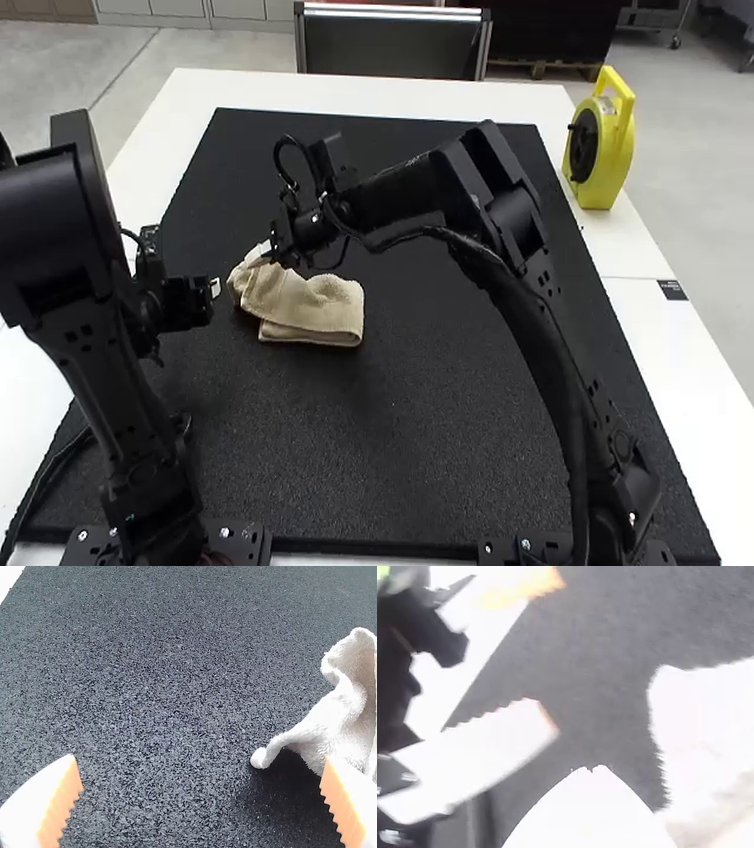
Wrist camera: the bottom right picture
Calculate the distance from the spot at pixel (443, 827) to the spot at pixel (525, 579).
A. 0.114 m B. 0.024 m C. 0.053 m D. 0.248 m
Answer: D.
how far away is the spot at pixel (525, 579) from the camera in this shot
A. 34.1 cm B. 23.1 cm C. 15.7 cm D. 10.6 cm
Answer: B.
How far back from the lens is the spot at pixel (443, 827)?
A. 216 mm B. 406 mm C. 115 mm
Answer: B.
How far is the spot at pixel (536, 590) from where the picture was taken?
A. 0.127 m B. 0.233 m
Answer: B.
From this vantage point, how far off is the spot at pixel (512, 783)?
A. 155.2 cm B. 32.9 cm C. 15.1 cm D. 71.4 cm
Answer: B.
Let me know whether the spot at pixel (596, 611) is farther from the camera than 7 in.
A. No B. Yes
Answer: B.
